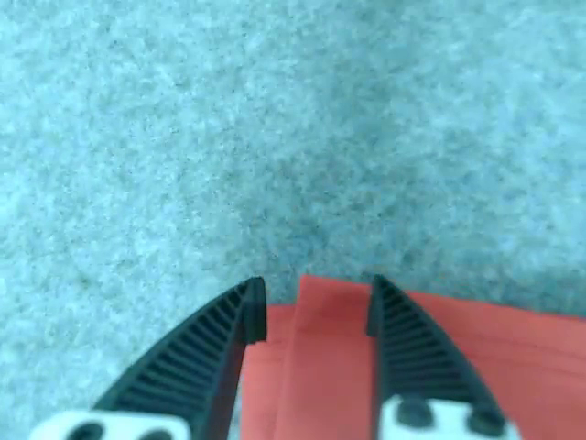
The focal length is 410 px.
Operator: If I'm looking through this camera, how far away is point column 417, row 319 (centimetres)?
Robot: 10.5 cm
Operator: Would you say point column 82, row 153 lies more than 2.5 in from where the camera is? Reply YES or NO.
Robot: YES
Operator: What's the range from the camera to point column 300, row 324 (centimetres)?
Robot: 13.0 cm
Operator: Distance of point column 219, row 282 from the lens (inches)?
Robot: 5.5 in
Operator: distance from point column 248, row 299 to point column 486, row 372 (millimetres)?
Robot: 72 mm
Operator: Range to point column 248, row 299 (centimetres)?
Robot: 11.5 cm
